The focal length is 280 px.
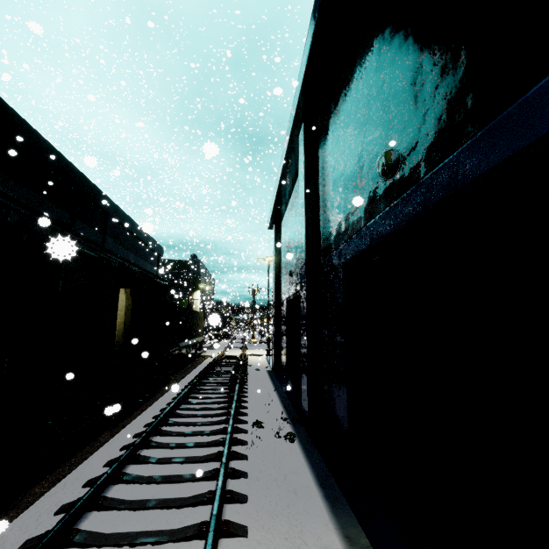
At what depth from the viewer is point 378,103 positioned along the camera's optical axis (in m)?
5.18

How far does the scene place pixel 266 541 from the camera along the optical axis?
3.88 metres

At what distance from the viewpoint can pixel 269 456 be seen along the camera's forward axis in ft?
21.4

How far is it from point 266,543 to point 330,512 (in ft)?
4.40

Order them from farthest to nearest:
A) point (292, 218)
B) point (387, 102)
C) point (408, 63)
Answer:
point (292, 218) → point (387, 102) → point (408, 63)

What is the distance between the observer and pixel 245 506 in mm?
4582

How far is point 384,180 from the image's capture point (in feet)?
16.0

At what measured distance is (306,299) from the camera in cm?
868

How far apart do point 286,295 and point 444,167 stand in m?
13.5

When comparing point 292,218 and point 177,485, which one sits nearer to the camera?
point 177,485

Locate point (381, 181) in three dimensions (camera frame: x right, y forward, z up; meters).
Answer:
(1.90, 4.97, 1.63)

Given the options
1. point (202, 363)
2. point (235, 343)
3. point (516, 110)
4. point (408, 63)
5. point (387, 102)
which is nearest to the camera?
point (516, 110)

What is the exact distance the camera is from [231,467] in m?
5.51

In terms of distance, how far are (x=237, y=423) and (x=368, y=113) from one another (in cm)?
867

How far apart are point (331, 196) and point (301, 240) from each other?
6.87 feet

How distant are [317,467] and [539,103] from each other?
22.8 ft

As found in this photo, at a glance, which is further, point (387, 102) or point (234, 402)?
point (234, 402)

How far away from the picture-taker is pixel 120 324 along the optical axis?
14869 mm

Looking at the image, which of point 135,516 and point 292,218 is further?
point 292,218

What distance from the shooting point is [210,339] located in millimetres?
51301

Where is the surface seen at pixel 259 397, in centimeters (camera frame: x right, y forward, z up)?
(-64, 1180, -520)

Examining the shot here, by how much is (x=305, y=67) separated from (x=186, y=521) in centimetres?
1030

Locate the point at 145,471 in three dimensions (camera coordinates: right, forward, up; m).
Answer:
(-2.64, 5.69, -4.02)
